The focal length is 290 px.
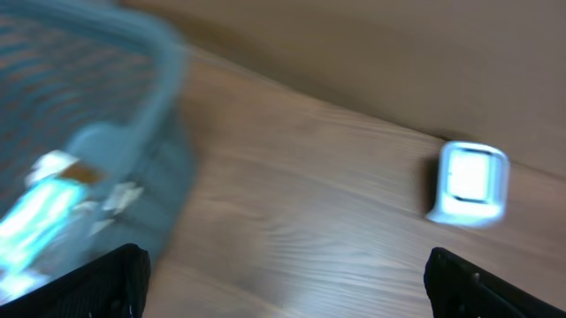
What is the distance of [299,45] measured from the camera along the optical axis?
491 mm

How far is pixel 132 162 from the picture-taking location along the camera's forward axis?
0.229 metres

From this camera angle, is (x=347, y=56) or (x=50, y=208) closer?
(x=50, y=208)

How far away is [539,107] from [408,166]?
208 mm

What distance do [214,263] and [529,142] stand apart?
56.8 centimetres

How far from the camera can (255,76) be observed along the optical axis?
603 millimetres

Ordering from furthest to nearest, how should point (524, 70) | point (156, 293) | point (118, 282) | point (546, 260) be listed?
point (546, 260), point (156, 293), point (524, 70), point (118, 282)

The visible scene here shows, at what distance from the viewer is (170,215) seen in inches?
18.35

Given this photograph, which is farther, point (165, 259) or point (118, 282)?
point (165, 259)

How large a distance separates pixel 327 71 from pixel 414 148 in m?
0.224

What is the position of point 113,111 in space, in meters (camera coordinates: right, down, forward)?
(-0.266, -0.075, 0.446)

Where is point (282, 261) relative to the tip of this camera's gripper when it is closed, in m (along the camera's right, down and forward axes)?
(-0.001, 0.131, 0.370)

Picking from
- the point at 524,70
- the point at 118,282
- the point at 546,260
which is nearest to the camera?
the point at 118,282

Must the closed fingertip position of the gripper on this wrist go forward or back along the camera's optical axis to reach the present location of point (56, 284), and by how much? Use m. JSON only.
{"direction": "back", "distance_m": 0.030}

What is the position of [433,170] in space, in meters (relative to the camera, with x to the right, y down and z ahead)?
(0.281, 0.021, 0.536)

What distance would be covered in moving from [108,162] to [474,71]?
58.9cm

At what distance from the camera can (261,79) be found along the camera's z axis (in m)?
0.600

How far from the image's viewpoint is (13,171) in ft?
1.370

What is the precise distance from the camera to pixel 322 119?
56.9 cm

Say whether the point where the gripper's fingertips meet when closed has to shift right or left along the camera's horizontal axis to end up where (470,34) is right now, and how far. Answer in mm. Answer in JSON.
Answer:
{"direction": "right", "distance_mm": 238}

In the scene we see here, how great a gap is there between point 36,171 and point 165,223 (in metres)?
0.212

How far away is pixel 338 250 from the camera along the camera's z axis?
1.560 feet

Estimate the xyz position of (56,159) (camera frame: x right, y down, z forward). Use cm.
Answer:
(-36.6, 0.0, 45.7)

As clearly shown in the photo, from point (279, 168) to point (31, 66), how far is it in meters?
0.386

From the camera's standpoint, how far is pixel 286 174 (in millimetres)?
523

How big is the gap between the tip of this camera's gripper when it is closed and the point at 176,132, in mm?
302

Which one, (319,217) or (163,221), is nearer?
(163,221)
